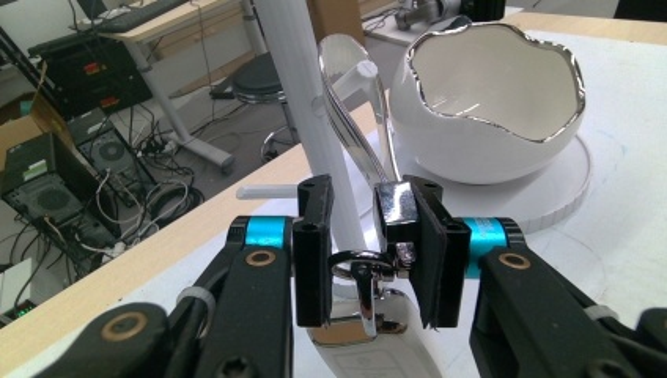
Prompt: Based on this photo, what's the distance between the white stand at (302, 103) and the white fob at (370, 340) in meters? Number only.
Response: 0.106

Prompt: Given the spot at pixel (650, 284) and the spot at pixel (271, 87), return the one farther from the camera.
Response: spot at pixel (271, 87)

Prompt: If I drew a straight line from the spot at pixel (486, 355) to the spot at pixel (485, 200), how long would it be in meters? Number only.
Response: 0.208

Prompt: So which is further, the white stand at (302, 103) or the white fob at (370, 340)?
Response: white stand

